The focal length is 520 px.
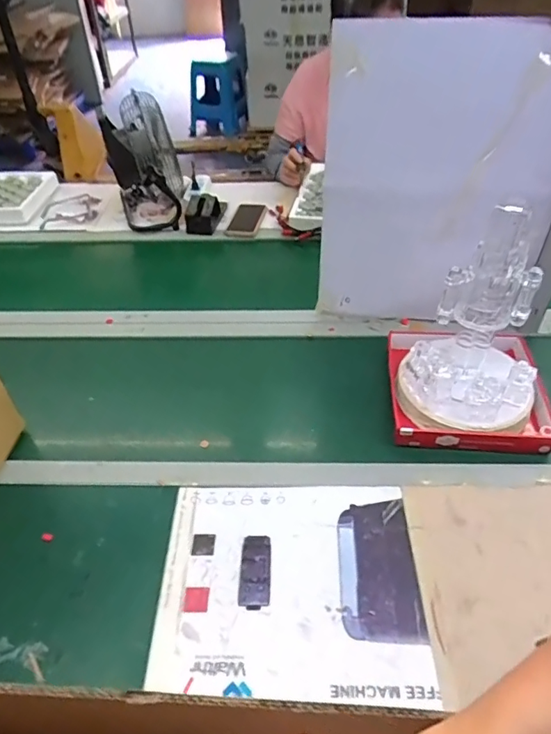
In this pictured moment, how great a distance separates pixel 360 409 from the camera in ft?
3.39

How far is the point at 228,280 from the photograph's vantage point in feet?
4.17

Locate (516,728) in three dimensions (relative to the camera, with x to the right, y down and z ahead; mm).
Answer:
(130, 195, 279)

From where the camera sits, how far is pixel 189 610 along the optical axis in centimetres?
62.3

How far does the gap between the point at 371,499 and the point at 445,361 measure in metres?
0.23

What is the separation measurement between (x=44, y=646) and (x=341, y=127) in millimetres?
1044

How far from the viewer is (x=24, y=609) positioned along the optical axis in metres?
0.64

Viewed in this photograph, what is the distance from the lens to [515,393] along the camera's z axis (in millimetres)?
795

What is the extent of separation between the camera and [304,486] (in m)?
0.74

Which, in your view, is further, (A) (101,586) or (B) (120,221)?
(B) (120,221)

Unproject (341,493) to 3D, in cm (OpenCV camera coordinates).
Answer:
(9.4, 17.9, 73.1)

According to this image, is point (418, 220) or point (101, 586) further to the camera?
point (418, 220)

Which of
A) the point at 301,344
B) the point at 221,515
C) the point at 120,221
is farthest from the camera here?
the point at 120,221

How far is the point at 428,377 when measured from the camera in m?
0.77

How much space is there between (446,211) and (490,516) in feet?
1.58

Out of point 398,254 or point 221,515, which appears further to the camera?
point 398,254

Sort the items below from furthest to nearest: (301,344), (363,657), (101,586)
(301,344), (101,586), (363,657)

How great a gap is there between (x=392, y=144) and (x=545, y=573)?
801 mm

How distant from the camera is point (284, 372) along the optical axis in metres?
1.03

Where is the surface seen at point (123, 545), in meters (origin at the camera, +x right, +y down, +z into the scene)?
(-0.203, 0.238, 0.687)

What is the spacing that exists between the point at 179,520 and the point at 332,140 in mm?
887

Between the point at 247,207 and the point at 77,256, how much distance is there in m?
0.47

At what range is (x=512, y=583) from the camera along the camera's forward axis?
2.064 ft
